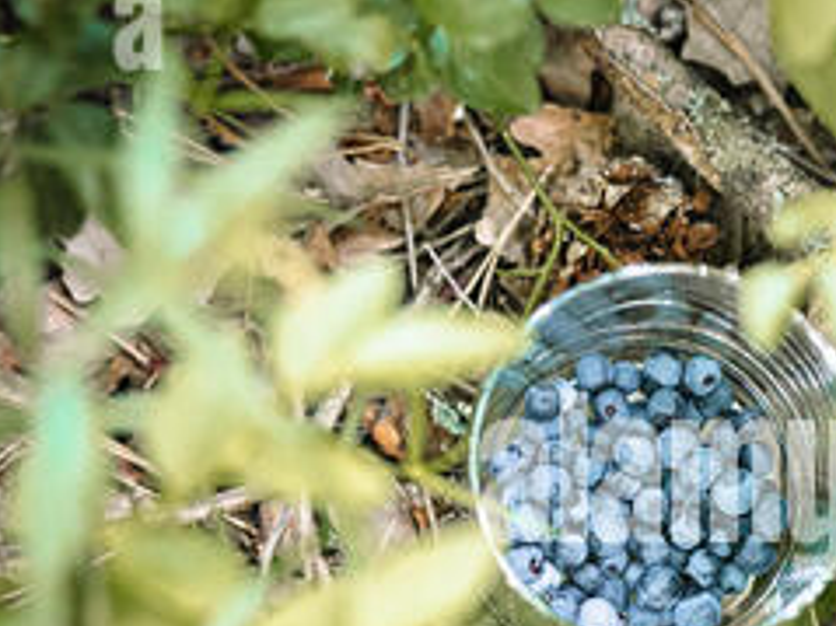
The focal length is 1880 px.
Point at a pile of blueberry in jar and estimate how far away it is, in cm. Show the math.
Pixel: (638, 494)
Edges: (533, 386), (739, 596)
Size in pixels = √((739 − 533)² + (596 − 386)²) = 294 px
Real size ≈ 7.3 cm
Depth = focal length × real size ÷ size in pixels = 1880 × 7.3 ÷ 294 = 46.7 cm
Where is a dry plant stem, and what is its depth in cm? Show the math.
Pixel: (697, 124)
Edges: (596, 33), (788, 201)
Size in pixels = √((788 − 596)² + (201 − 33)²) = 255 px
Real size ≈ 6.0 cm
Depth = focal length × real size ÷ size in pixels = 1880 × 6.0 ÷ 255 = 44.2 cm
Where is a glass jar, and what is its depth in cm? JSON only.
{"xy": [757, 386], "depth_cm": 47.4}
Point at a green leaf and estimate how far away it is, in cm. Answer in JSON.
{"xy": [57, 491], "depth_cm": 28.7}
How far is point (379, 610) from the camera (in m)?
0.296
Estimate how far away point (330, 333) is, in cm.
29.7
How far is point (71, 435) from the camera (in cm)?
28.9
